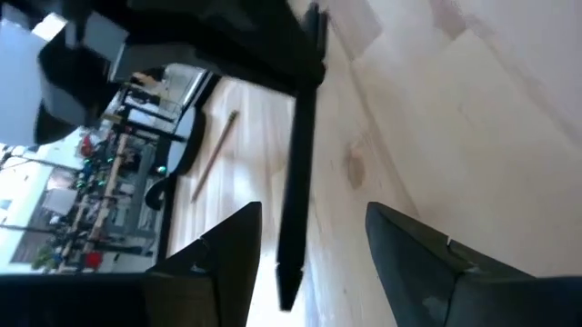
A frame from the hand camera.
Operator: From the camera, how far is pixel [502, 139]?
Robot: 147 mm.
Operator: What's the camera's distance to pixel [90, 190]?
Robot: 3603 mm.
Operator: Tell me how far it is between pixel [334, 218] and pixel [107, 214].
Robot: 3976 mm.
